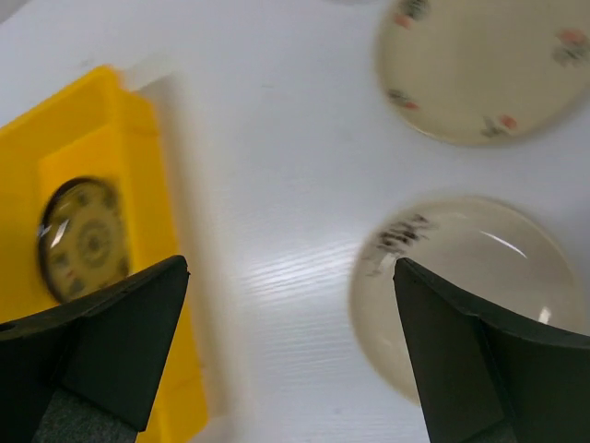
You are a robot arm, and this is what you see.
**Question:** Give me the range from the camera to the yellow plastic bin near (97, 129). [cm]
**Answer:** 42.6

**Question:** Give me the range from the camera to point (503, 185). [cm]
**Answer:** 25.6

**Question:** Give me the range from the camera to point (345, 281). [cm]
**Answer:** 29.8

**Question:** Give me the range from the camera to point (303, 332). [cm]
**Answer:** 31.0

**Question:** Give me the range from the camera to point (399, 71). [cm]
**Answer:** 29.0

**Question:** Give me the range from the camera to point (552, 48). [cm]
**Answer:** 24.7

